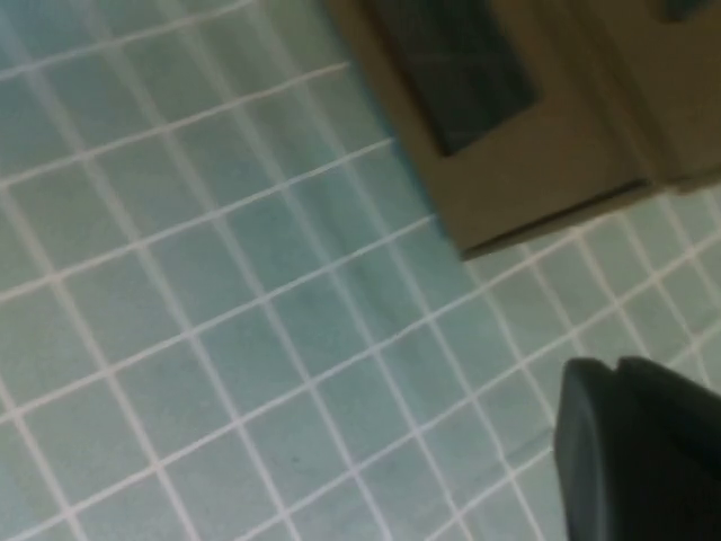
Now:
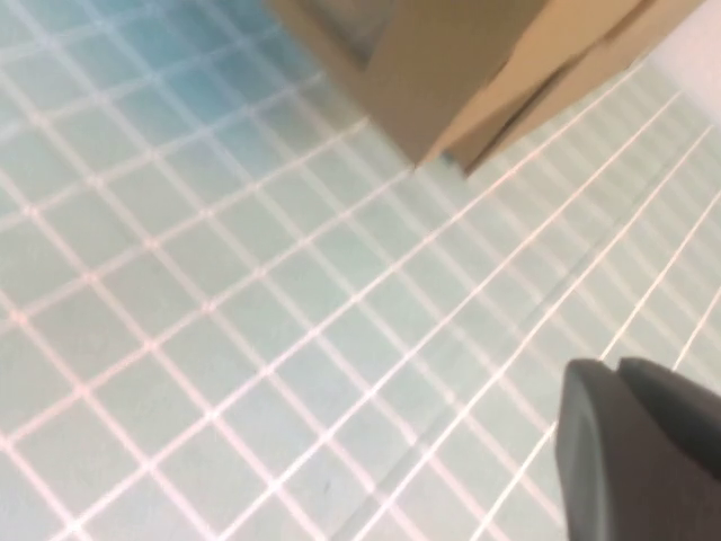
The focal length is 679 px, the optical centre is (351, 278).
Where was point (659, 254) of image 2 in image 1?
hidden
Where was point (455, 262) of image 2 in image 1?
[397, 388]
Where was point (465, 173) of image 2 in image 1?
[463, 256]
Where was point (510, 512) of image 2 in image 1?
out of view
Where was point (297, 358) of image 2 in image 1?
[117, 508]
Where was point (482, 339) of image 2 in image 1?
[393, 506]
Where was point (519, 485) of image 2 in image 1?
out of view
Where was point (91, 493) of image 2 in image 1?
out of view
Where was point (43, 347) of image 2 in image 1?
out of view
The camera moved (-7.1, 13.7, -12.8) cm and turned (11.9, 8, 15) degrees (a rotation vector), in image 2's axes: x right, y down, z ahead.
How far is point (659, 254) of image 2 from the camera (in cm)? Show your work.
Match in image 1: hidden, so can't triangulate
Depth ≈ 56.1 cm
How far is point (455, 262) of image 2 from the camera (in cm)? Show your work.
Match in image 1: (397, 388)
Lens distortion: small
Corrected for the turn = (397, 388) rotated by (-11.9, -8, -15) degrees = (350, 534)
Parallax in y = 534 - 262 = 272 px
Pixels from centre = 534 - 278 = 256 px
Depth = (focal length * move down - pixels from centre * move ahead) / parallax = (679 * 13.7 - 256 * (-12.8)) / 272 = (9302.3 - (-3276.8)) / 272 = 12579.1 / 272 = 46.2 cm
